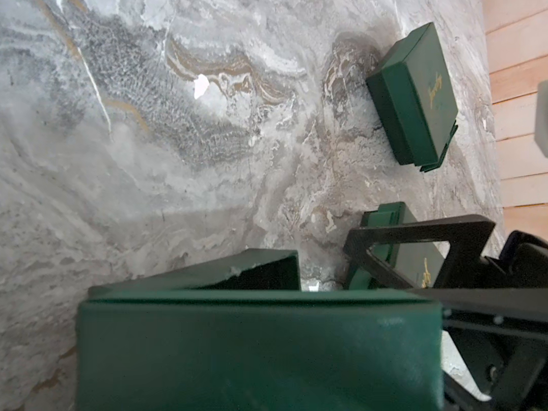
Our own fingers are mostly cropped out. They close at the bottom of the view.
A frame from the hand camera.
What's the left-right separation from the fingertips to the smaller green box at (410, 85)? Right 4.3 inches.
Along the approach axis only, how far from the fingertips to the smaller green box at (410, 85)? 8.2 inches.
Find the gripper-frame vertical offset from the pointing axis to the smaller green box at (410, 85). Up 2.0 inches.
